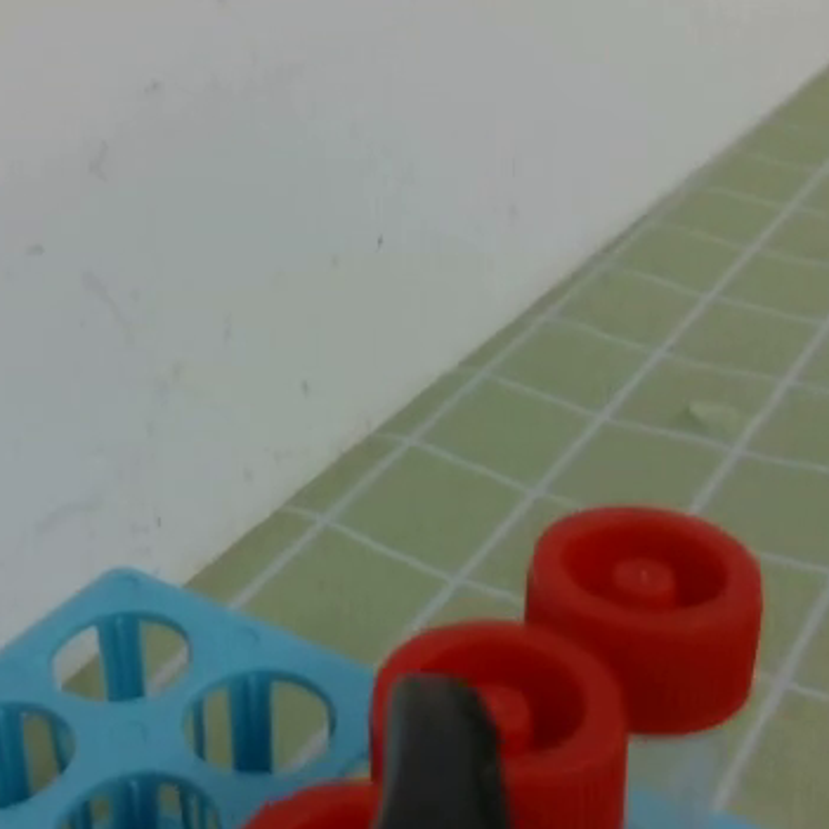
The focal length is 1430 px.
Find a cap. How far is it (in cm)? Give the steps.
Pixel: (653, 591)
Endpoints: (527, 610), (760, 631)
Apparent span = √((760 - 527)² + (631 - 610)²) = 234 px
True span ≈ 2.1 cm
Distance from the camera = focal length × true span / apparent span = 1430 × 2.1 / 234 = 12.8 cm
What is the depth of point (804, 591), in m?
0.353
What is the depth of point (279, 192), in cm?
36.9
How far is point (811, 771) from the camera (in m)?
0.299
